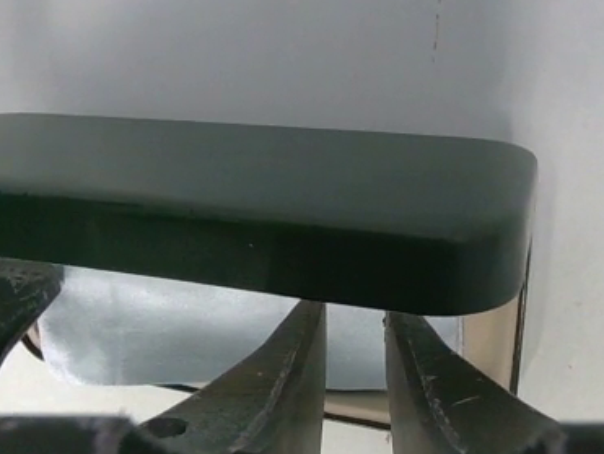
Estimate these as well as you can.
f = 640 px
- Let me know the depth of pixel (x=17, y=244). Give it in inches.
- 4.9 in
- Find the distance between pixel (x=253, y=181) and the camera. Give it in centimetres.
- 12.5 cm
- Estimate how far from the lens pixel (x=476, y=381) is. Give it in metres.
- 0.092 m
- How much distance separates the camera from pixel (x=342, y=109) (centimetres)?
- 17.9 cm
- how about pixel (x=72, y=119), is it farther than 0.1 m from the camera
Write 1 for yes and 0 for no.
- 1
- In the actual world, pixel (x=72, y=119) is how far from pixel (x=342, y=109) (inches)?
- 3.3 in
